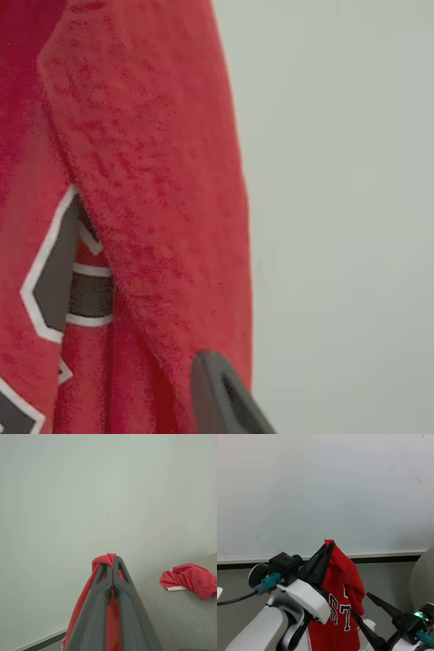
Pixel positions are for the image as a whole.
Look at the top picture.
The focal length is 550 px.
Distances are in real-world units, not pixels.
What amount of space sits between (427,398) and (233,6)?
19.39 inches

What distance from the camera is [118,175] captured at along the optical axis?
116 millimetres

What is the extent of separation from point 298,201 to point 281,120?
0.09 m

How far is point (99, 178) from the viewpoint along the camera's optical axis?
0.12 metres

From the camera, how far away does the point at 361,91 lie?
0.64 metres

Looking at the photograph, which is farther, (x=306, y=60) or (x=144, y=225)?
(x=306, y=60)

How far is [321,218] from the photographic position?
2.191ft

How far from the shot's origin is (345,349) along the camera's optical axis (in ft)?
2.19

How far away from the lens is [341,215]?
657 mm

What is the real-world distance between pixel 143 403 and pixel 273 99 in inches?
23.01

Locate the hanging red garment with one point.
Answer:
[138,109]

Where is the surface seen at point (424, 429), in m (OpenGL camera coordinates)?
(0.232, -0.239, -0.632)

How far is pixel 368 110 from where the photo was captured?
0.64 metres

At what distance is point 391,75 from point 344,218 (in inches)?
5.76

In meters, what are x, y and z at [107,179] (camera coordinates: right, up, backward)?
(-0.023, 0.008, -0.115)

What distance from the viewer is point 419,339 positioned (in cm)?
62.8

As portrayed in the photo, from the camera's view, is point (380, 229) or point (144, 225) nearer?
point (144, 225)
